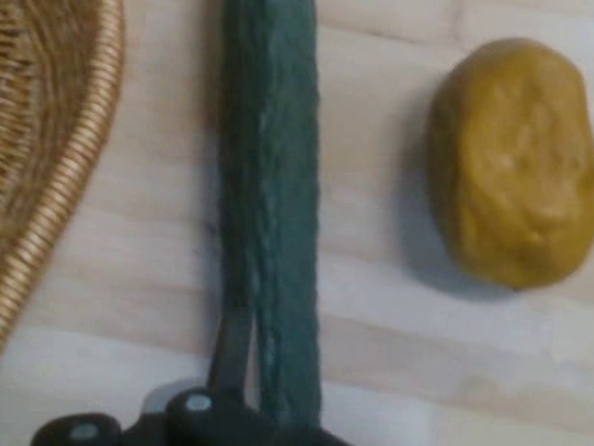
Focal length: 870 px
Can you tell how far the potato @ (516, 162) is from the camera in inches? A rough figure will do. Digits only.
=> 12
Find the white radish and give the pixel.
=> can't see any white radish
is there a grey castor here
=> nope
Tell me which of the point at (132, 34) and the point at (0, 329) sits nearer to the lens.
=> point at (0, 329)
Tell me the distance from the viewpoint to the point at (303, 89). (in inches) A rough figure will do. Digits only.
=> 13
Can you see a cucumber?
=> yep
